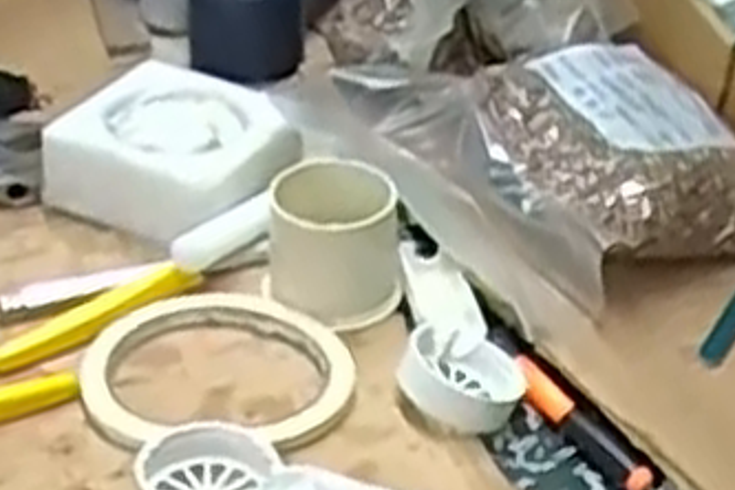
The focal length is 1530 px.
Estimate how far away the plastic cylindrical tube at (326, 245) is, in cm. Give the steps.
Edges: (336, 158), (336, 330)
Physical span ≈ 7.0 cm
Apparent span = 330 − 158 = 172 px
Distance from the camera = focal length × physical span / apparent span = 1530 × 7.0 / 172 = 62.3 cm
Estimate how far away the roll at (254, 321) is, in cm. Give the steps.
Edges: (77, 373), (356, 369)
Physical span ≈ 10.6 cm
Apparent span = √((356 − 77)² + (373 − 369)²) = 279 px
Distance from the camera = focal length × physical span / apparent span = 1530 × 10.6 / 279 = 58.1 cm
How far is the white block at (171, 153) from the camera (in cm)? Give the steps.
Edges: (42, 153), (300, 153)
Physical span ≈ 11.4 cm
Apparent span = 300 − 42 = 258 px
Distance from the camera = focal length × physical span / apparent span = 1530 × 11.4 / 258 = 67.6 cm
